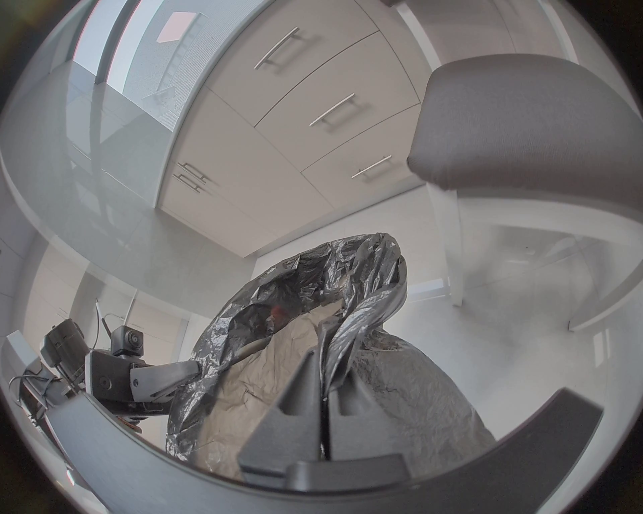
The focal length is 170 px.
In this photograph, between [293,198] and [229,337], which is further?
[293,198]

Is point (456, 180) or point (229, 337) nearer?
point (456, 180)

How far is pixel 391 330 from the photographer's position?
0.46 m

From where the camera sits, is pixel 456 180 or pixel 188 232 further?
pixel 188 232

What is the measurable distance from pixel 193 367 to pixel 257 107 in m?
0.60

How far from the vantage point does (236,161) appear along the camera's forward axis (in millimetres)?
555

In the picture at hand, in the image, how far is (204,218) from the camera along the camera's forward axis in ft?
2.73

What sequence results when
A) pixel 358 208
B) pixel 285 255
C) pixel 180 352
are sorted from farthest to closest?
pixel 180 352 → pixel 285 255 → pixel 358 208

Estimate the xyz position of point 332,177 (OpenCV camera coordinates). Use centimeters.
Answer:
(3.8, -28.9, 59.8)

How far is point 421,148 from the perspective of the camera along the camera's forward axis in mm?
109

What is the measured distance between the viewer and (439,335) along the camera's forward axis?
37.3 centimetres

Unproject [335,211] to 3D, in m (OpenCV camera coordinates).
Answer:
(0.063, -0.212, 0.799)

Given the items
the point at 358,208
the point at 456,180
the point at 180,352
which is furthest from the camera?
the point at 180,352

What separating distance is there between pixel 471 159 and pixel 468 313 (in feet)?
1.44

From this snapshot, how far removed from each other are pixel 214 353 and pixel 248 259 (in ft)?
3.92

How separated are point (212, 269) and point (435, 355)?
3.808 ft

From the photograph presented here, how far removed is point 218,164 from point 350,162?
495mm

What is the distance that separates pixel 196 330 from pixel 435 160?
85.75 inches

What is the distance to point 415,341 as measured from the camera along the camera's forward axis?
16.00 inches

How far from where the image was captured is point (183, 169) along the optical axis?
1.827 ft

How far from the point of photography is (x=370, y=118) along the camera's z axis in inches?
15.96

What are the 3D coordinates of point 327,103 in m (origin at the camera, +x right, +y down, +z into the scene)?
(0.016, -0.422, 0.382)

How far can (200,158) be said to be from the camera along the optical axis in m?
0.53
